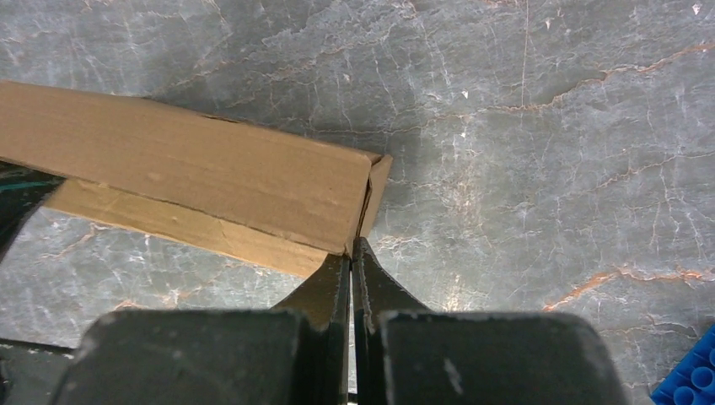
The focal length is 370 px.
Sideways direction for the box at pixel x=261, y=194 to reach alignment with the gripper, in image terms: right.
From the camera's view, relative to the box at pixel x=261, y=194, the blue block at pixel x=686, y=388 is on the right.
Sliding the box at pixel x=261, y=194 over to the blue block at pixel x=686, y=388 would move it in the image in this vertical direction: down.
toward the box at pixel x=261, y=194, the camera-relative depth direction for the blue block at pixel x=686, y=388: closer
